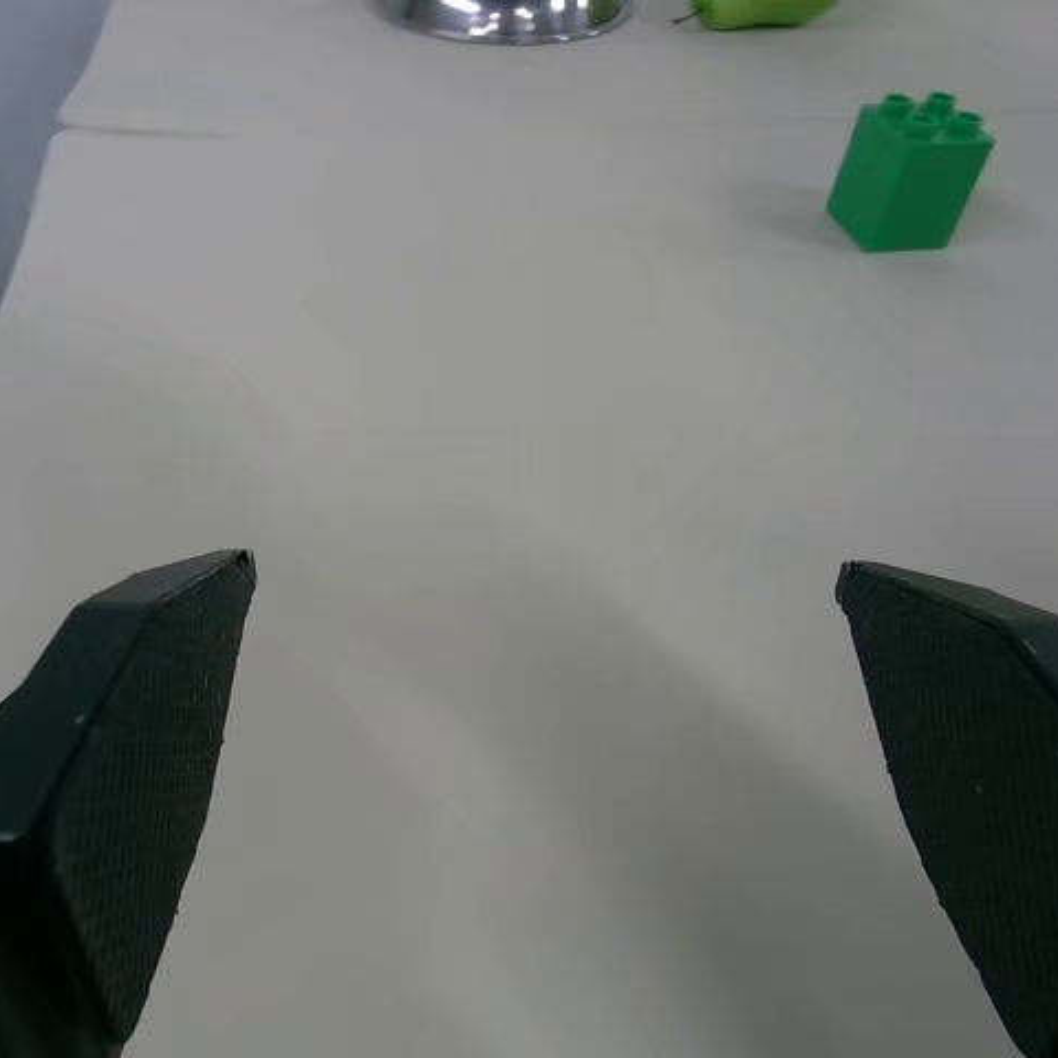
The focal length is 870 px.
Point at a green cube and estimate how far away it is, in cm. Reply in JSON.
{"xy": [909, 170], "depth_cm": 25.8}
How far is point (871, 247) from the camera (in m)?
0.271
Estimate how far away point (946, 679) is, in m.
0.080
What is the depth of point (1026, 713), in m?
0.070
